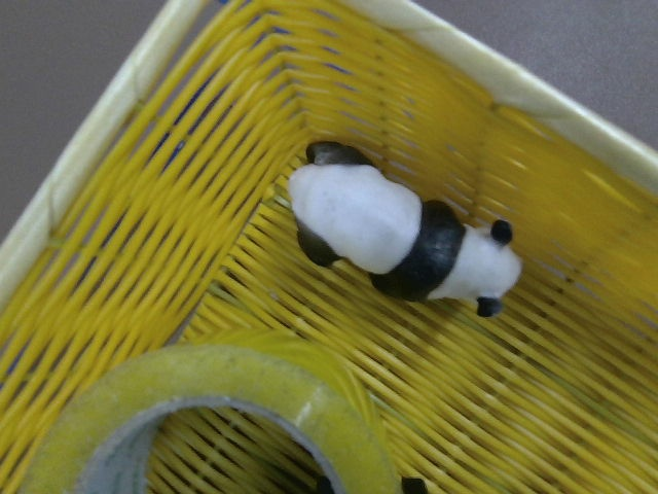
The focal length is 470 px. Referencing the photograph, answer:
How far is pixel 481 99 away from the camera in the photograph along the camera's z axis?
0.421 feet

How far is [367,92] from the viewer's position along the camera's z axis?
0.156 meters

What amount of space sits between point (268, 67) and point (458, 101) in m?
0.069

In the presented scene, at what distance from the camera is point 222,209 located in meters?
0.186

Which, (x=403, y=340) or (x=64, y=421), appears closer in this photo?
(x=64, y=421)

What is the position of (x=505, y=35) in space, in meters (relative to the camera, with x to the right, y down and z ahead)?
(0.072, -0.086, 0.194)

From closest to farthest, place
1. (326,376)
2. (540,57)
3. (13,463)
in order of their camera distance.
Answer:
(326,376), (13,463), (540,57)

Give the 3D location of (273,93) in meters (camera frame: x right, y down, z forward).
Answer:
(-0.020, -0.056, 0.173)

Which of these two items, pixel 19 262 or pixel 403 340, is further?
pixel 403 340

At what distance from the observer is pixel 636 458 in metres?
0.177

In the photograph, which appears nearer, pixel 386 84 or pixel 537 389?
pixel 386 84

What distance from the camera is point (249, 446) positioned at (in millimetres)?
190

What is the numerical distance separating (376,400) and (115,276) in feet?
0.357

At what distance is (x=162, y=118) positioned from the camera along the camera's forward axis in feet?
0.492

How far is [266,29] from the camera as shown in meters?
0.154

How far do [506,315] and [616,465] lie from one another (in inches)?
2.68

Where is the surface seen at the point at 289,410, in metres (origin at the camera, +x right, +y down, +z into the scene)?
(-0.010, 0.042, 0.120)

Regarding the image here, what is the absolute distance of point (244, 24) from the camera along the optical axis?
5.92 inches

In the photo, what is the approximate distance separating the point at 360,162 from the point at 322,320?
6.8 cm

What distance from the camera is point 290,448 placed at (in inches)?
7.39

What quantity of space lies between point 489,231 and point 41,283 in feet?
0.476

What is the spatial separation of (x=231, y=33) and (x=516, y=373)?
0.525 feet

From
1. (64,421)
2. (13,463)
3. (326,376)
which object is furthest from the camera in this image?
(13,463)
